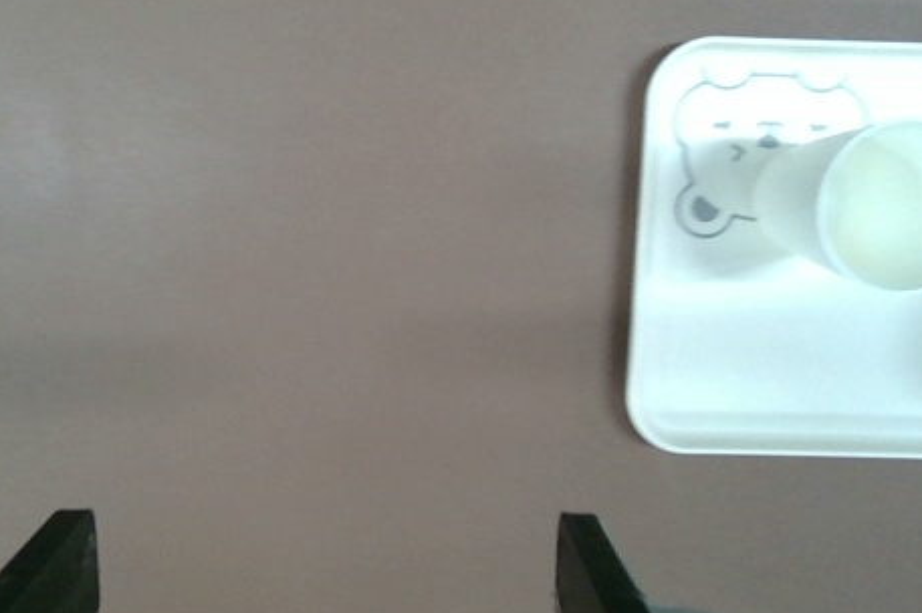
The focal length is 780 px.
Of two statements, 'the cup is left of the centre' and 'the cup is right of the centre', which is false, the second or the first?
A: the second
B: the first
B: the first
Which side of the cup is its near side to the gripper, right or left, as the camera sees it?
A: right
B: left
B: left
